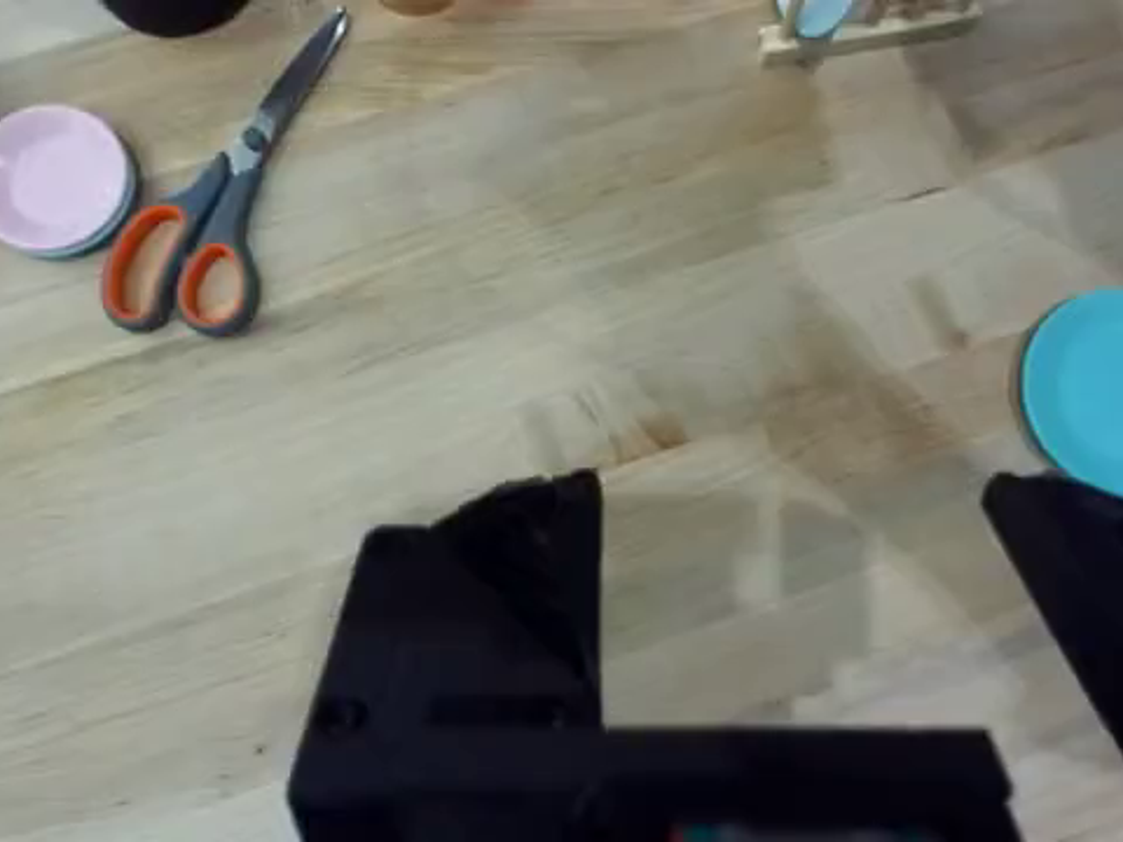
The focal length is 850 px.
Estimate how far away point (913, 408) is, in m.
0.46
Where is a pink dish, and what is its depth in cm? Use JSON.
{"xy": [50, 178], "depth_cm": 44.6}
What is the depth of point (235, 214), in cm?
44.8
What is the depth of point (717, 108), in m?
0.48
